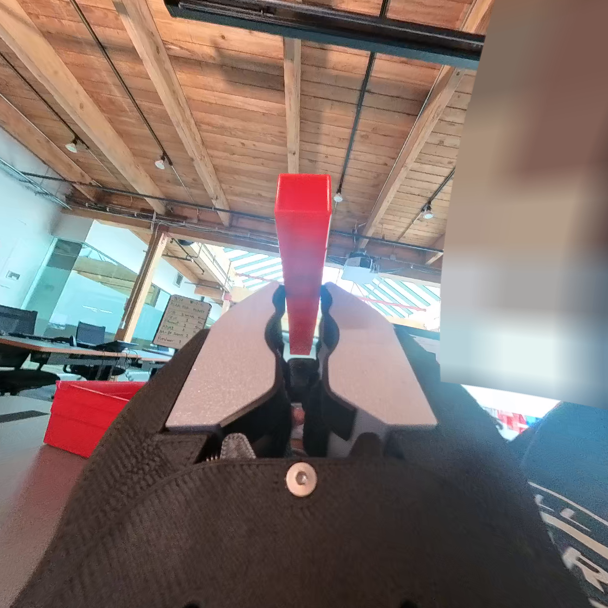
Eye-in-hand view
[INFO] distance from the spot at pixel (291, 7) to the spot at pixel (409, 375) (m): 2.356
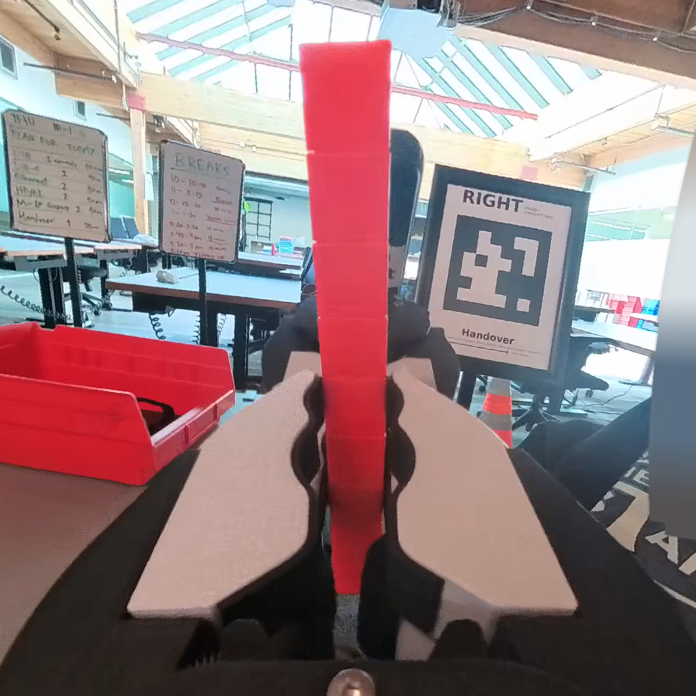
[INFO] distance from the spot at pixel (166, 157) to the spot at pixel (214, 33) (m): 5.218
